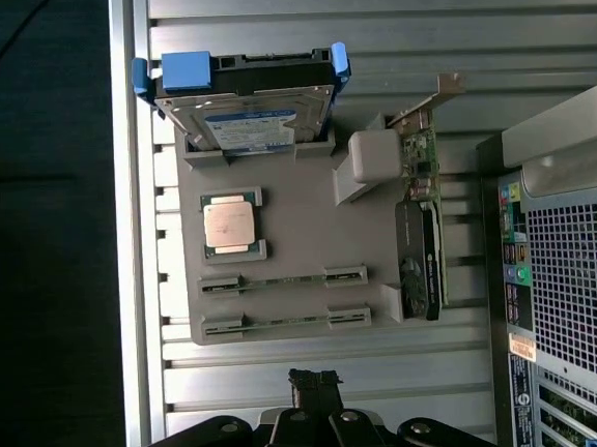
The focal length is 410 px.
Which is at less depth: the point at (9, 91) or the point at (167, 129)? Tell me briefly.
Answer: The point at (167, 129) is nearer the lens.
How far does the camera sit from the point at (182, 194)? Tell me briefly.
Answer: I'd estimate 36.8 centimetres.
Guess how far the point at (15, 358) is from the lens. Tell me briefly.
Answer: Roughly 116.6 centimetres from the viewpoint.
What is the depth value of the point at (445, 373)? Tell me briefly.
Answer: It's roughly 37.5 centimetres from the lens.
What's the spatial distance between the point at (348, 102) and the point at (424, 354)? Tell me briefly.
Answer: My estimate is 24.6 centimetres.
